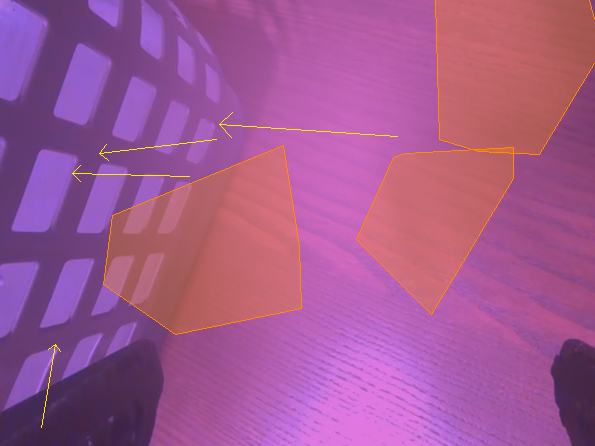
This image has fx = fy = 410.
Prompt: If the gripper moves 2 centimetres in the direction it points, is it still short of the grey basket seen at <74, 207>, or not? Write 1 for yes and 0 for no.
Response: 1

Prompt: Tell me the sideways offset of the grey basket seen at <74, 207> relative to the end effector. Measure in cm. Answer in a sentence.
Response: I need to move sideways to line up with the grey basket seen at <74, 207>, and the move is 8.6 centimetres to the left.

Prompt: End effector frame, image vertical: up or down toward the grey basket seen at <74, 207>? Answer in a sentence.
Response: To face the grey basket seen at <74, 207> head-on, the arm should shift in its camera frame up.

